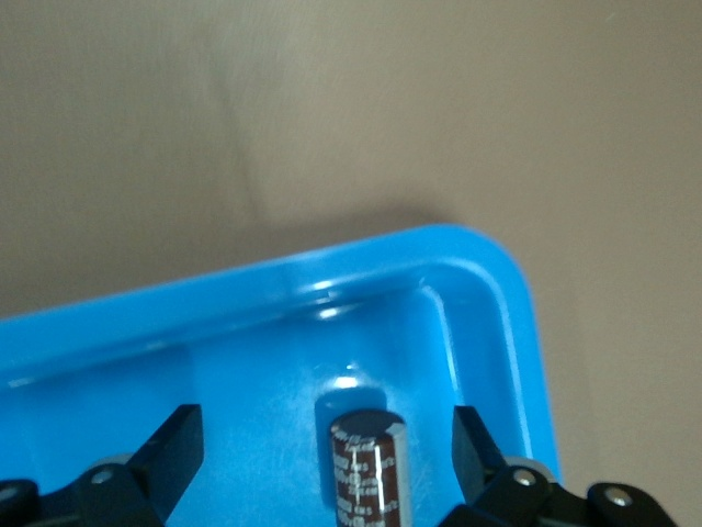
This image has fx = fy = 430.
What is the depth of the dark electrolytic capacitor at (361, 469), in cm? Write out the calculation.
Real span ≈ 2.7 cm
Endpoints: (333, 471), (407, 466)
Span in pixels = √((407 - 333)² + (471 - 466)²) = 74 px
Depth = focal length · real span / span in pixels = 430 · 2.7 / 74 = 15.7 cm
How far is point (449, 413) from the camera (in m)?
0.185
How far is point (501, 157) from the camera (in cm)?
18.4
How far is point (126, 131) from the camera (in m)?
0.152
